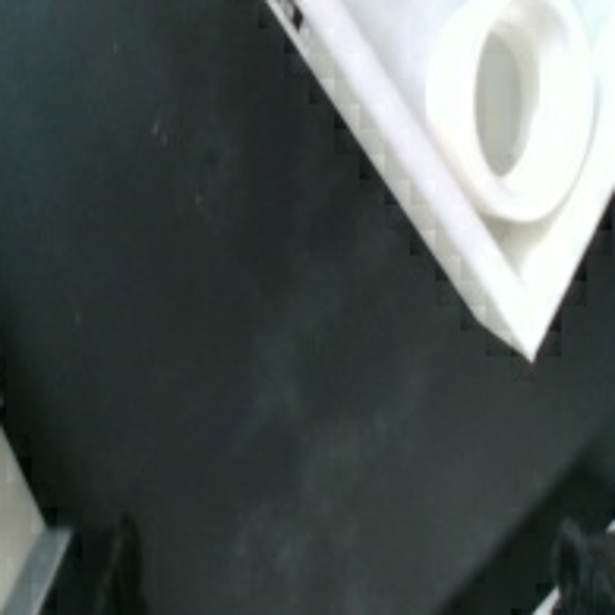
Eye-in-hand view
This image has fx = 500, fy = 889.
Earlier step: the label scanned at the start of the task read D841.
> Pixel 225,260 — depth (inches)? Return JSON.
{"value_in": 5.6}
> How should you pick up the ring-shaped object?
Grip it gently by its rim and lift it straight up so it clears the raised edge beside it.
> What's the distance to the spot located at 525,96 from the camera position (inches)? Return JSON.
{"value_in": 5.4}
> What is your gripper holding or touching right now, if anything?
Nothing that can be seen.
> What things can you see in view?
A white ring, a white tray-like object, a dark surface, and partly visible pale and dark objects at the lower edges.
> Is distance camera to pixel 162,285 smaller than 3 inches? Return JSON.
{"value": false}
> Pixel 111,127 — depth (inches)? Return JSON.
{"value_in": 5.3}
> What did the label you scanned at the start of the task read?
The label read D841.
